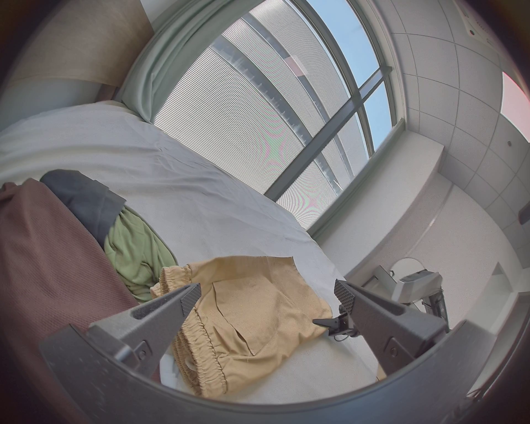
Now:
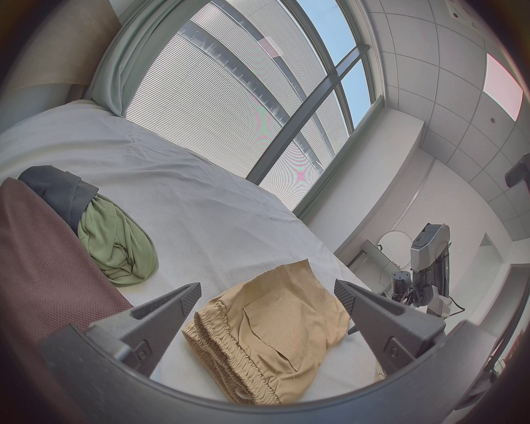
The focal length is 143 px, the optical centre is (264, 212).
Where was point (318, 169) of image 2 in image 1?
[336, 189]
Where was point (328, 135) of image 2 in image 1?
[348, 156]
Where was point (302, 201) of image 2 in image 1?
[317, 221]
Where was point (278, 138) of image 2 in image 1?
[299, 157]
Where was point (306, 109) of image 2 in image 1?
[329, 130]
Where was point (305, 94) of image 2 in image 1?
[328, 115]
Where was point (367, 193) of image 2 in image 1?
[383, 218]
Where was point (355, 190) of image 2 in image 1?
[372, 213]
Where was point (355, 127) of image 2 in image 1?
[376, 149]
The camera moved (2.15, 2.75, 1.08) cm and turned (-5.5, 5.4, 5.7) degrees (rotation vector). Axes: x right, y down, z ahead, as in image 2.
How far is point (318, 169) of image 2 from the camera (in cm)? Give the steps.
In image 1: (336, 189)
Lens distortion: small
Corrected for the turn = (336, 189) rotated by (5.5, -5.4, -5.7) degrees = (318, 170)
Parallax in y = 170 - 169 = 1 px, too small to triangulate
Depth: about 203.6 cm
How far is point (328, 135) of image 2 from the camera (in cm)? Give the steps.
In image 1: (348, 156)
Lens distortion: too large to triangulate
Depth: about 172.0 cm
